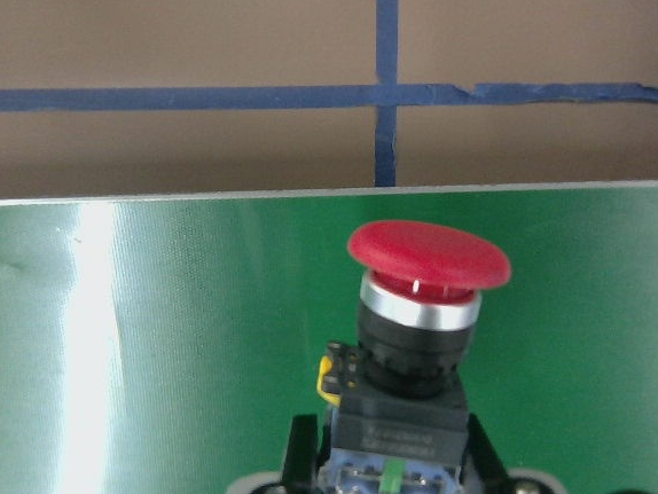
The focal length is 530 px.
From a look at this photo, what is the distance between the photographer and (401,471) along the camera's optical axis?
14.1 centimetres

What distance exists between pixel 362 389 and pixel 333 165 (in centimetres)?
13.8

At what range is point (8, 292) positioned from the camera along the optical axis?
0.196 metres

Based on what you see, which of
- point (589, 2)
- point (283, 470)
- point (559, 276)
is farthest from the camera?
point (589, 2)

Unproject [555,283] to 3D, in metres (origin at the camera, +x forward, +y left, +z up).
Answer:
(0.195, -0.084, -0.014)

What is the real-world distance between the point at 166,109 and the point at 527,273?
6.97 inches

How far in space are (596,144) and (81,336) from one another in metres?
0.242

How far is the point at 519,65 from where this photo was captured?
0.249m

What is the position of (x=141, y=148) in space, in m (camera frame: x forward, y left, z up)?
(0.257, 0.089, 0.047)

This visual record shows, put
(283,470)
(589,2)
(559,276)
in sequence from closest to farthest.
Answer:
(283,470) → (559,276) → (589,2)

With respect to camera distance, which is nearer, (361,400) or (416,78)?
(361,400)

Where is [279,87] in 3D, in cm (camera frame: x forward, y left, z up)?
(25.2, 2.3, 7.5)

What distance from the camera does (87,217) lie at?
7.57 inches

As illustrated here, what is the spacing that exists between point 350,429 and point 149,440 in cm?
10.0

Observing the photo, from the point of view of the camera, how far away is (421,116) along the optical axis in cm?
25.3

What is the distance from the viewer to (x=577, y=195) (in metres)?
0.190

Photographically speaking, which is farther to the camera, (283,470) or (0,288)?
(0,288)

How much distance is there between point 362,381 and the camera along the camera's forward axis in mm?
146

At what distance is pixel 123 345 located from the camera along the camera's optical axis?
199mm

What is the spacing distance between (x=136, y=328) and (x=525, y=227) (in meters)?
0.147

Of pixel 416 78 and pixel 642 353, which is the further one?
pixel 416 78

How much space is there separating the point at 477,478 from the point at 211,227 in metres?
0.120

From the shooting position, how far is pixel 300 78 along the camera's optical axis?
25.1 centimetres
